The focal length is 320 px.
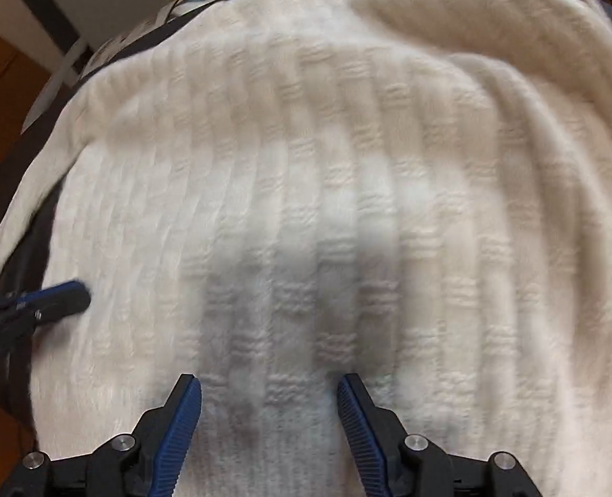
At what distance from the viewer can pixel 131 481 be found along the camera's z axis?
0.168ft

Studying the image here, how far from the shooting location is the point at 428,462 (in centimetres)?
6.3

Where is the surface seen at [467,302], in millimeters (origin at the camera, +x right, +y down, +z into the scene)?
(65, 19, 114)

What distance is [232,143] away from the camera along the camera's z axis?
0.578ft

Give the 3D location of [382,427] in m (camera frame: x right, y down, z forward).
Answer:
(0.024, 0.051, 0.080)

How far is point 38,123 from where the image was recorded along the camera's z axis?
0.44 metres

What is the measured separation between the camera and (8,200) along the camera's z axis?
366mm

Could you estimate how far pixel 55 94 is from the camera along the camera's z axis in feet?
2.13

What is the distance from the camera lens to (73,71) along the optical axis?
70.9 cm

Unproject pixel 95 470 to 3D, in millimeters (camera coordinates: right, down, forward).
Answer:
(-48, 51, 48)

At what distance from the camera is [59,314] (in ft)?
0.53

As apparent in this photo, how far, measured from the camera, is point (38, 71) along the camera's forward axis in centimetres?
97.2
